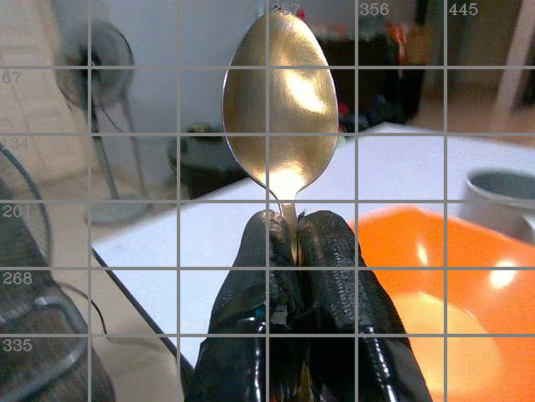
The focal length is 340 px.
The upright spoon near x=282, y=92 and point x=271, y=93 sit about 0.004m from each other.
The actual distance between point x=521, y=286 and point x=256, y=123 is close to 0.247m.
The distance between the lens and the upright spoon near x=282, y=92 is 0.112m.
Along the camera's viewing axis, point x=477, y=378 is 0.228m out.
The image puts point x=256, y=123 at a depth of 0.111m.
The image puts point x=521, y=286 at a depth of 0.245m.
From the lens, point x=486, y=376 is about 0.228m away.
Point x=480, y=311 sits 0.259m from the camera.
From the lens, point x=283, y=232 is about 0.087m away.
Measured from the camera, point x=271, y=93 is 0.111m away.
